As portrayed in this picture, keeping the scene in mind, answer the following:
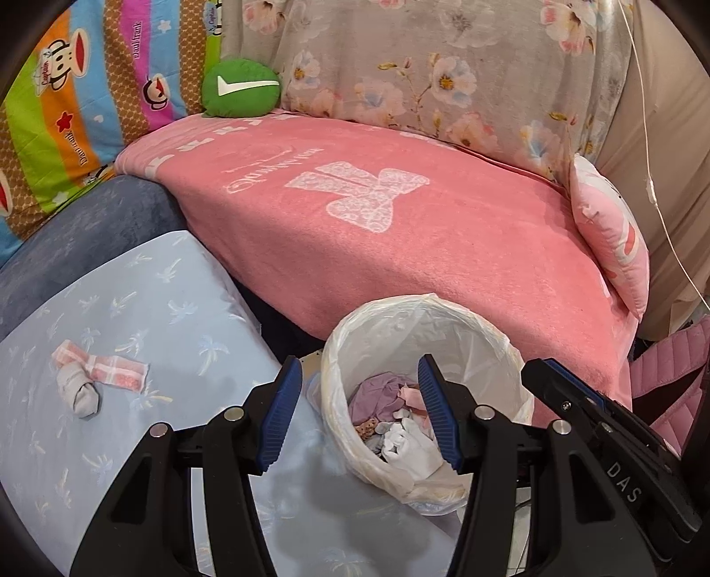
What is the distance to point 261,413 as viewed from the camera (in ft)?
0.267

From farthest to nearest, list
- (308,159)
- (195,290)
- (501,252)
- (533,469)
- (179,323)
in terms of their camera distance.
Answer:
1. (308,159)
2. (501,252)
3. (195,290)
4. (179,323)
5. (533,469)

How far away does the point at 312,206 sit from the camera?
1.324 feet

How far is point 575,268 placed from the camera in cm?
41.0

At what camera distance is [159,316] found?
0.922 feet

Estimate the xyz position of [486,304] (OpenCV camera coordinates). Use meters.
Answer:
(0.162, 0.017, 0.330)

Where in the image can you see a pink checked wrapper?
(117, 369)

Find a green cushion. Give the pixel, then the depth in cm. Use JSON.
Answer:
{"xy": [242, 88], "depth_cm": 79.3}

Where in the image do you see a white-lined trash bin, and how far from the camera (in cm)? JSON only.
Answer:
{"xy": [376, 328], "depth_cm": 34.6}

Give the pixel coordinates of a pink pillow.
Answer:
(609, 239)

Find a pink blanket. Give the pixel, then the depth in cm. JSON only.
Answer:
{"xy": [376, 213], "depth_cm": 41.8}

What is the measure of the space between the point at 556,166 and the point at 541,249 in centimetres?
48.6

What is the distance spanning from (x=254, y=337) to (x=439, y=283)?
238 millimetres

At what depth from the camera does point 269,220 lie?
40.9 cm

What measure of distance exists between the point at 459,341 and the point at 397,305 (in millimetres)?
108

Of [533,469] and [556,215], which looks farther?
[556,215]

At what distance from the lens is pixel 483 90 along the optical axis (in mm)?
596

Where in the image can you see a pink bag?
[665, 369]

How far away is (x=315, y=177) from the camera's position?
484 millimetres

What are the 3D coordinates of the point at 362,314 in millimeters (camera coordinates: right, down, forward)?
(1, 27, 310)

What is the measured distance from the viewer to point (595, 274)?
0.421 metres

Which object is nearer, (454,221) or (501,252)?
(501,252)

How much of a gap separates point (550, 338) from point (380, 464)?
0.277 metres
